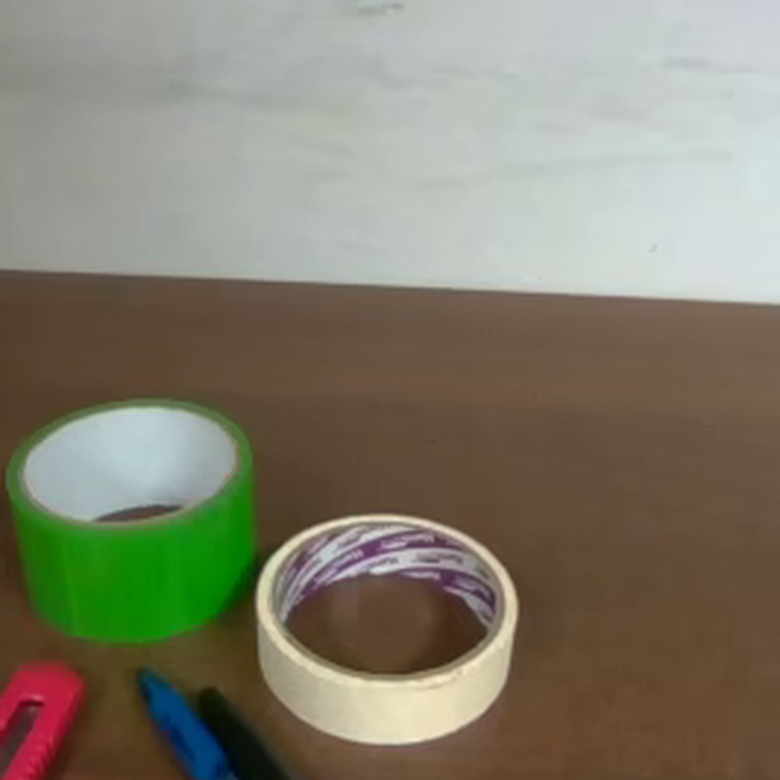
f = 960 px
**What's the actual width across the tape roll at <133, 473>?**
Approximately 8.2 centimeters

